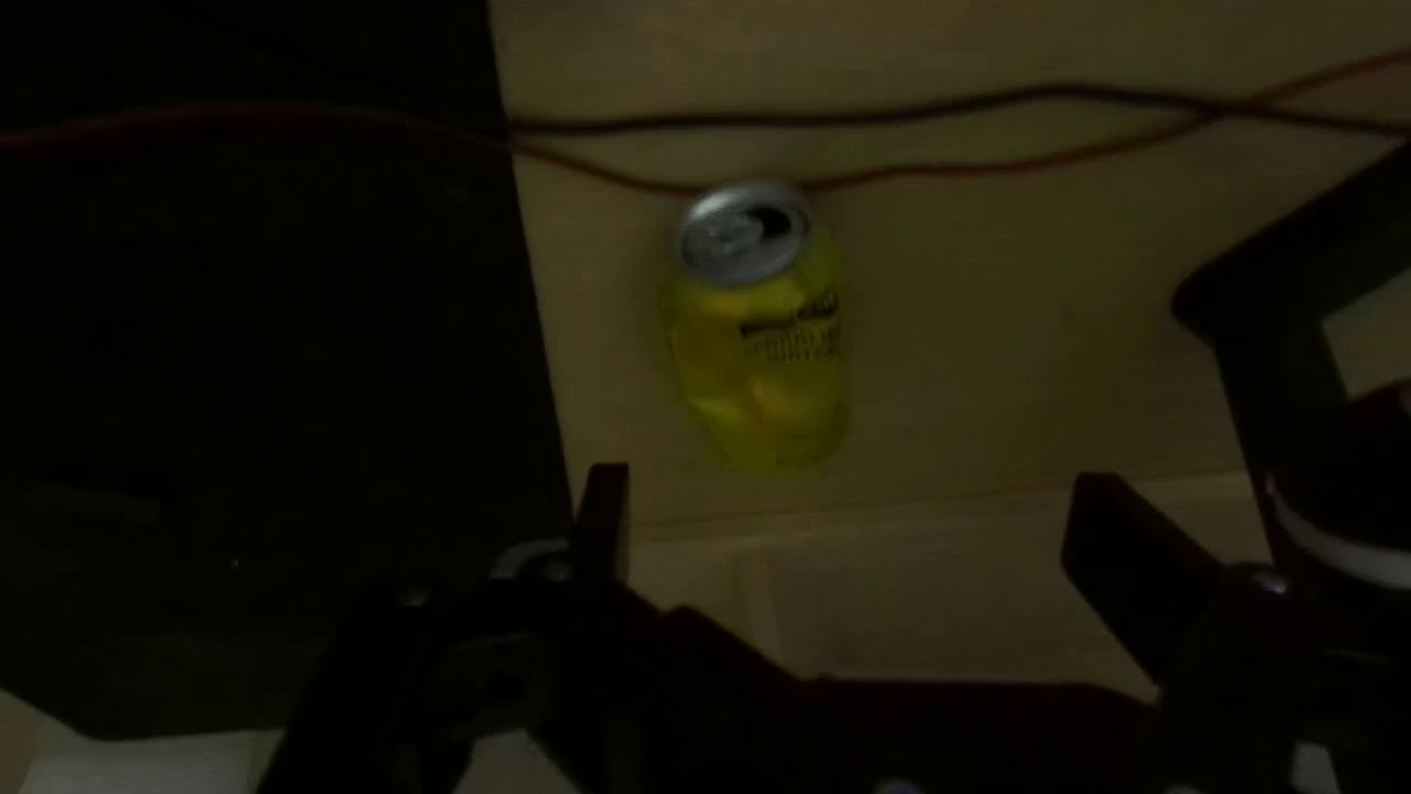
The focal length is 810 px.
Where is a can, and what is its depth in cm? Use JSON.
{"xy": [752, 310], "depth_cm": 29.2}
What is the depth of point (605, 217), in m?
0.32
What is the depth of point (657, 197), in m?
0.31
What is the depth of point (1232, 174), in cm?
33.6
